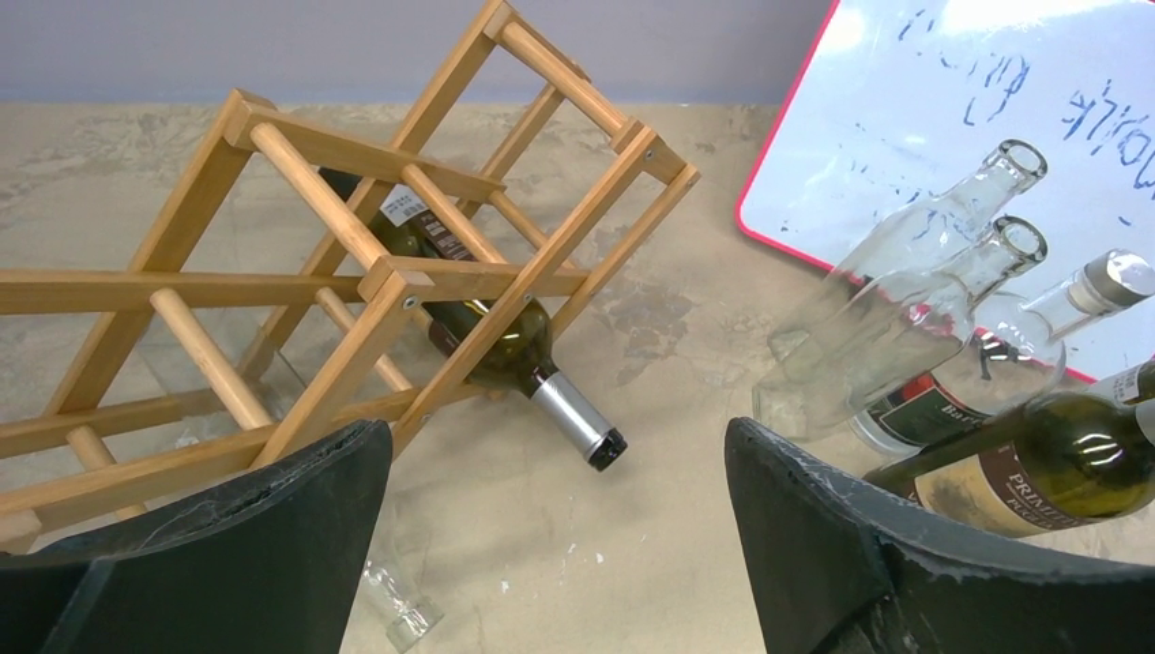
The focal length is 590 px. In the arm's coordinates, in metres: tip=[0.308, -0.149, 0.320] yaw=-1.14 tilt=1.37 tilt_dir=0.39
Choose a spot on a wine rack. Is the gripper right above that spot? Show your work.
Wine rack: pixel (142, 293)
Spot straight below the gripper: (487, 590)
Gap right in the picture ≈ -0.187 m
Gap up in the picture ≈ 0.107 m
Picture right, in the arm's axes = (cos(yaw), sin(yaw)) = (cos(-1.14), sin(-1.14)) = (0.418, -0.909)
Picture up, in the arm's axes = (-sin(yaw), cos(yaw)) = (0.909, 0.418)
Move = gap right × picture right + gap up × picture up = -0.187 × (0.418, -0.909) + 0.107 × (0.909, 0.418) = (0.019, 0.215) m
Target = tip + move = (0.308, -0.149) + (0.019, 0.215) = (0.327, 0.066) m
Distance to move = √(0.019² + 0.215²) = 0.216 m
Lined up (within 0.02 m)? 0.216 ≥ 0.02, so no
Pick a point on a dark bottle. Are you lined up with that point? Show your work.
Dark bottle: pixel (1048, 470)
Spot straight below the gripper: (487, 590)
Gap right in the picture ≈ 0.298 m
Gap up in the picture ≈ 0.046 m
Picture right, in the arm's axes = (cos(yaw), sin(yaw)) = (cos(-1.14), sin(-1.14)) = (0.418, -0.909)
Picture up, in the arm's axes = (-sin(yaw), cos(yaw)) = (0.909, 0.418)
Move = gap right × picture right + gap up × picture up = 0.298 × (0.418, -0.909) + 0.046 × (0.909, 0.418) = (0.166, -0.252) m
Target = tip + move = (0.308, -0.149) + (0.166, -0.252) = (0.474, -0.401) m
Distance to move = √(0.166² + (-0.252)²) = 0.302 m
Lined up (within 0.02 m)? 0.302 ≥ 0.02, so no
